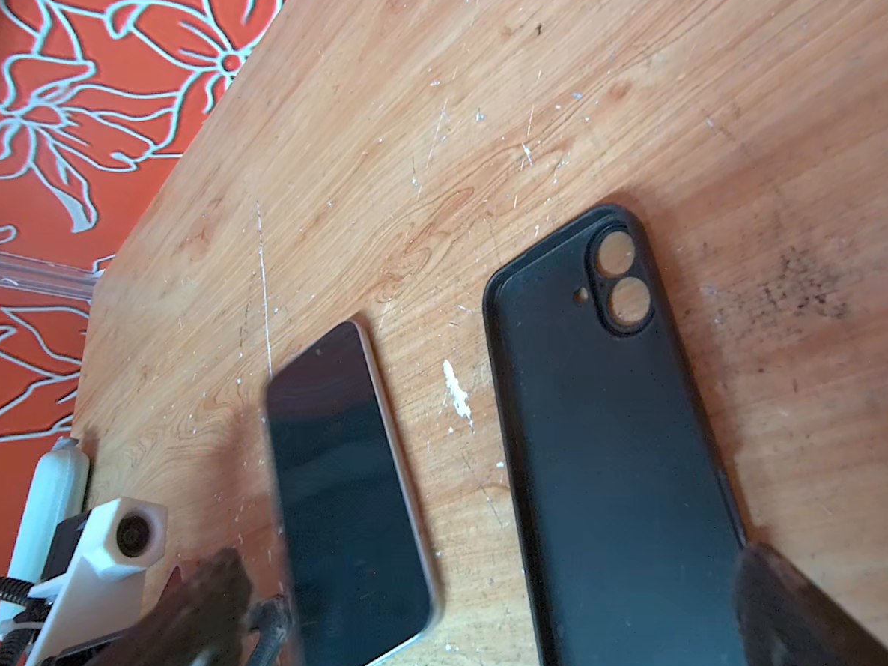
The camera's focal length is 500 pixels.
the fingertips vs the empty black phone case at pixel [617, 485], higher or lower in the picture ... lower
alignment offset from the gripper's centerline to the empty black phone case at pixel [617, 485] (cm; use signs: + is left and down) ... -3.8, 3.7
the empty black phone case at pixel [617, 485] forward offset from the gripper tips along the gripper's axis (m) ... 0.055
